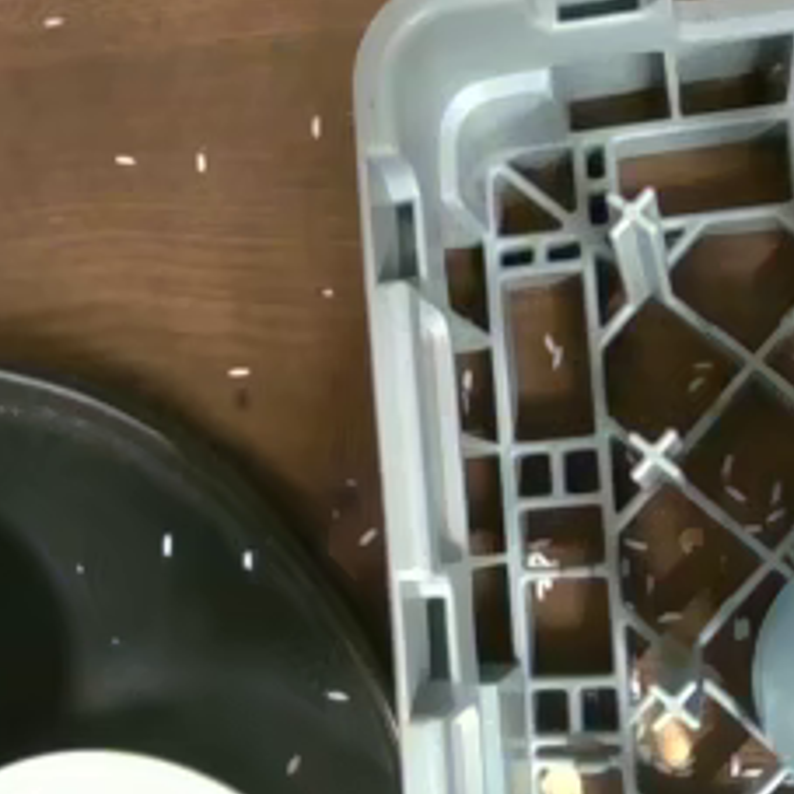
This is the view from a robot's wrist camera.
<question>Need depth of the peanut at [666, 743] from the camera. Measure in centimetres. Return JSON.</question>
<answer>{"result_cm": 32.2}</answer>
